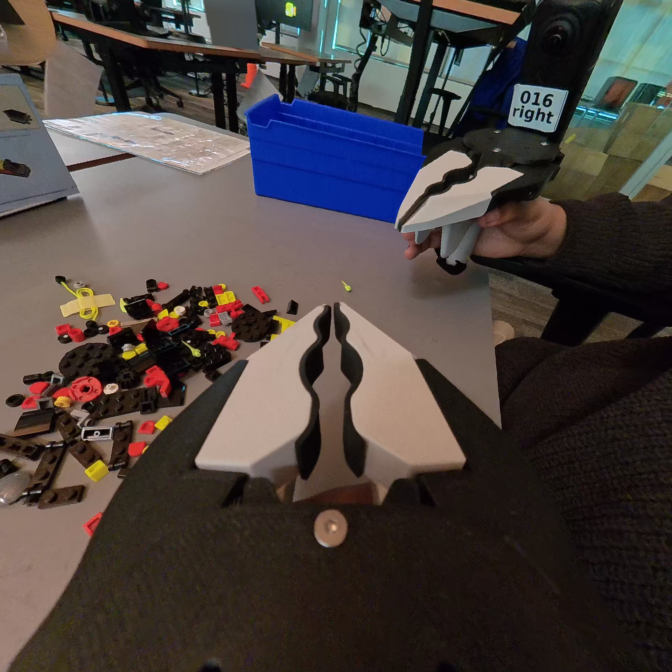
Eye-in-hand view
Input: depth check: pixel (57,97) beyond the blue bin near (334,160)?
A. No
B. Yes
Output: B. Yes
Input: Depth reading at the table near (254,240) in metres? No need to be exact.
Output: 0.3m
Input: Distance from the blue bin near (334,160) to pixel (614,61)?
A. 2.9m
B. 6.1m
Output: B. 6.1m
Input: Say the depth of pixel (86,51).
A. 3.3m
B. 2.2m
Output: B. 2.2m
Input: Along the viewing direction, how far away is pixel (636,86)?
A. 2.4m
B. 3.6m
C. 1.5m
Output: B. 3.6m
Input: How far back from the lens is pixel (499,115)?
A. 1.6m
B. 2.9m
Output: A. 1.6m
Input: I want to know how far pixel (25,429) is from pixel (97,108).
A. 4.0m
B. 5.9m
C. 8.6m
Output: A. 4.0m
